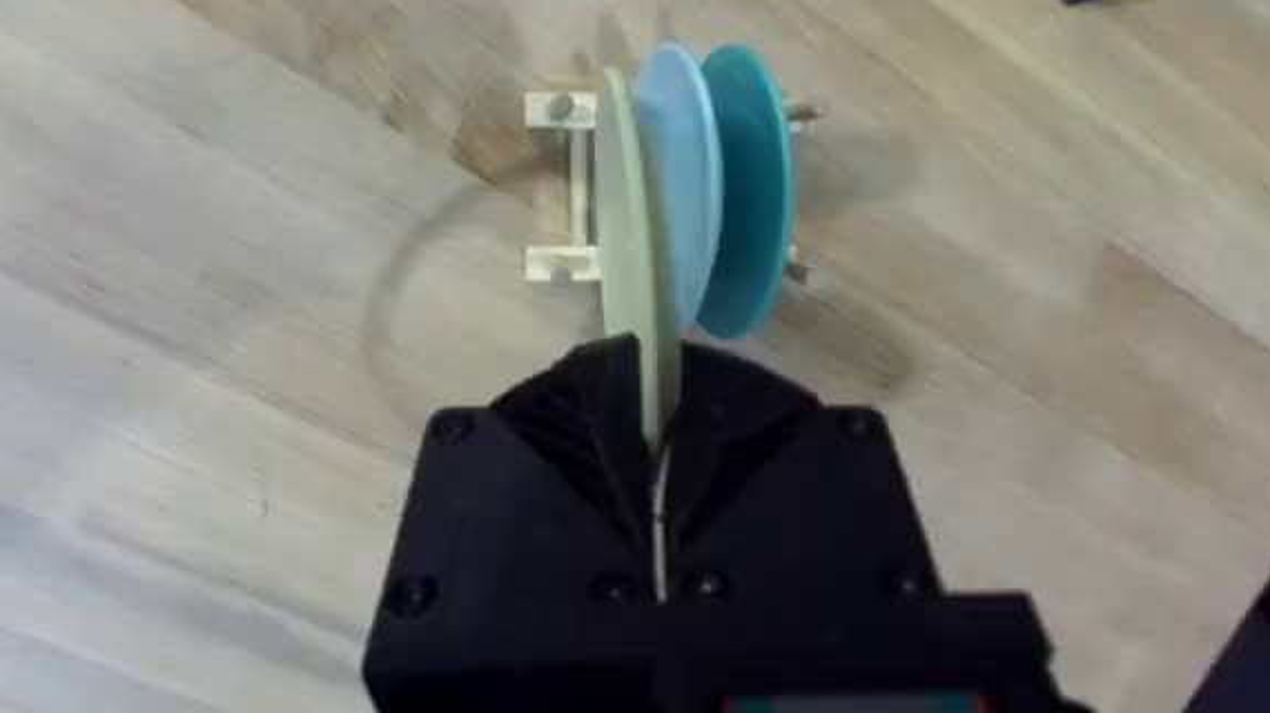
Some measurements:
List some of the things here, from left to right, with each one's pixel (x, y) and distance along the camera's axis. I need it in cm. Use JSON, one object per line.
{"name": "light blue plate", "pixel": [673, 108], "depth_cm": 29.1}
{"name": "light blue plate", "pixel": [747, 277], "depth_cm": 28.5}

